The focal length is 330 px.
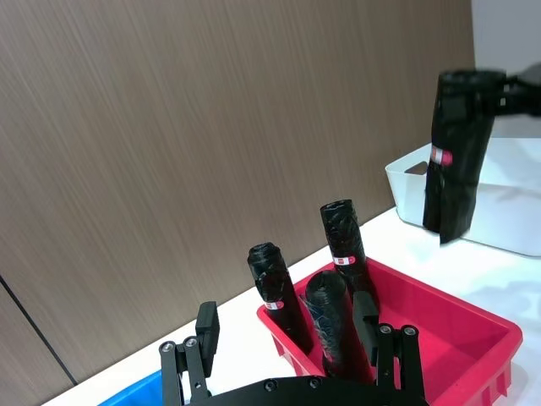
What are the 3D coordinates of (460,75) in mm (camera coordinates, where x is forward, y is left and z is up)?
(275, -157, 103)

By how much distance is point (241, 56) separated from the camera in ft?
1.779

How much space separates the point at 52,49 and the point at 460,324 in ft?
1.949

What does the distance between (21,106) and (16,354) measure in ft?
1.125

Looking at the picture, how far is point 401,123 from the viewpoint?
72.0 cm

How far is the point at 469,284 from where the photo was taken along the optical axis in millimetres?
470

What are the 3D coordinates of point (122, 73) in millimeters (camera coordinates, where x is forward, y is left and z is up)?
(472, 212, 179)

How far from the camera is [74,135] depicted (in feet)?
1.503

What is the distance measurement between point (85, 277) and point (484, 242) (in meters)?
0.616

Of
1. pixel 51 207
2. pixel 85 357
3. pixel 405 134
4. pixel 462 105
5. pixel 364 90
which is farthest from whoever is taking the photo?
pixel 405 134

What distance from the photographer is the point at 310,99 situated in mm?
611

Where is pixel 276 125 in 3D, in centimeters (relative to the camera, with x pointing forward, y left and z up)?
(59.0, -0.9, 12.9)

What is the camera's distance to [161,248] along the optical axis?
0.534 meters

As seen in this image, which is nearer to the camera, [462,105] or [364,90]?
[462,105]

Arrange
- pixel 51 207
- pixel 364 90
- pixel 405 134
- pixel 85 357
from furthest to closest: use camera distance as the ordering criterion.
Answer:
1. pixel 405 134
2. pixel 364 90
3. pixel 85 357
4. pixel 51 207

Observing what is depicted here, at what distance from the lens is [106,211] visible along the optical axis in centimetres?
49.2

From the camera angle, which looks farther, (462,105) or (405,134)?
(405,134)

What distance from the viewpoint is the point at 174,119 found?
51.4 cm

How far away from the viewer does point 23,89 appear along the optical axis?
42.3 centimetres

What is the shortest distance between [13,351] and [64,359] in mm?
65

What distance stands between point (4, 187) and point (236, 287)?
0.378 m

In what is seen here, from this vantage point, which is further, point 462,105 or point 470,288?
point 470,288

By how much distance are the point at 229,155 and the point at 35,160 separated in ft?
0.897
